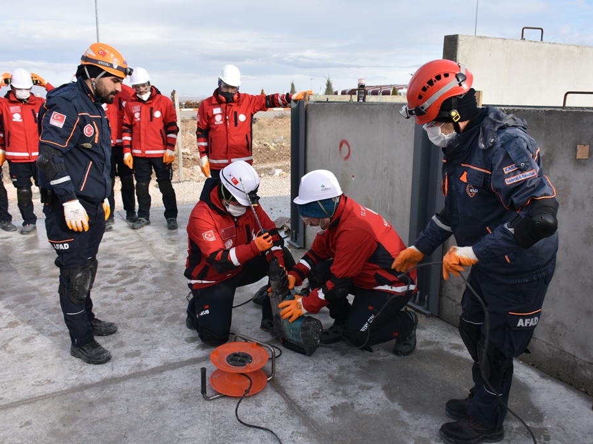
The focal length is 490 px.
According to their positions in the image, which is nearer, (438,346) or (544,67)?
(438,346)

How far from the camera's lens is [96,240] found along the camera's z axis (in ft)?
11.5

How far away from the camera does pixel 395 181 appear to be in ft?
13.9

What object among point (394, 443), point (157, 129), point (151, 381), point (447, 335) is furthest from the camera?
point (157, 129)

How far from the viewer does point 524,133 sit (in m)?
2.18

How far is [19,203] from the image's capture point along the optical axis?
21.8 ft

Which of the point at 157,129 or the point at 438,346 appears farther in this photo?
the point at 157,129

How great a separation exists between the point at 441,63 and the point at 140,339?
2900mm

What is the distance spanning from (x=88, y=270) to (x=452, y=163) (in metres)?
2.55

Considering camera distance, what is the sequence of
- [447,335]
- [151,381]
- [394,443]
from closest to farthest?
[394,443], [151,381], [447,335]

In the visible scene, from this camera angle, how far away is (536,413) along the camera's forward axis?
280cm

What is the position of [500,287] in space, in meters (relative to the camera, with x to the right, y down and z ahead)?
(0.97, 0.31, 2.30)

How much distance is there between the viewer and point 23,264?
17.9 feet

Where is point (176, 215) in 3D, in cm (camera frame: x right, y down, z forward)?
(-169, -9, 685)

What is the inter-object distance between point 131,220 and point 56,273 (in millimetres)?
1928

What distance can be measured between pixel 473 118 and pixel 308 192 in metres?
1.26

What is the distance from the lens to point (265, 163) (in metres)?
14.4

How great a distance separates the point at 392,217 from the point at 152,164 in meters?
3.76

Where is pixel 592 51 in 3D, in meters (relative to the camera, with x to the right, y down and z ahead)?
(4.43, -2.56, 7.18)

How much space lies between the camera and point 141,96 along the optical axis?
21.2ft

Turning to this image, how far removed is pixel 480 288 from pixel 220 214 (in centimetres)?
196

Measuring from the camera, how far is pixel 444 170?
8.25 ft
